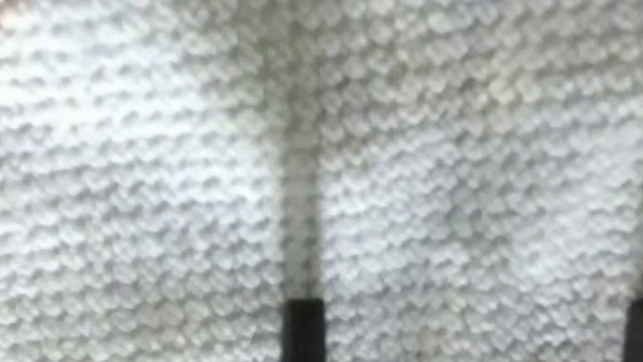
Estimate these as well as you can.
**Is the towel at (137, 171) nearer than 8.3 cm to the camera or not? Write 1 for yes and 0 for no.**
0

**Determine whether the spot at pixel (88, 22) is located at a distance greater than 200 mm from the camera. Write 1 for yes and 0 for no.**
0

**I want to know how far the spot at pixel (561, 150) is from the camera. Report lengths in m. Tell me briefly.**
Relative to the camera, the spot at pixel (561, 150) sits at a depth of 0.156 m.

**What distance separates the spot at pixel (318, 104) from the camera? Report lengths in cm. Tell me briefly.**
In camera coordinates, the spot at pixel (318, 104) has a depth of 15.3 cm.

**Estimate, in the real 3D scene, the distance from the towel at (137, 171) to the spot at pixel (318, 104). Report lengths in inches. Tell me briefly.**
The towel at (137, 171) and the spot at pixel (318, 104) are 1.3 in apart.

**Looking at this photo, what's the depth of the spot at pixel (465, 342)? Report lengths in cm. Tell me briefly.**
Measured from the camera, the spot at pixel (465, 342) is 16.8 cm away.

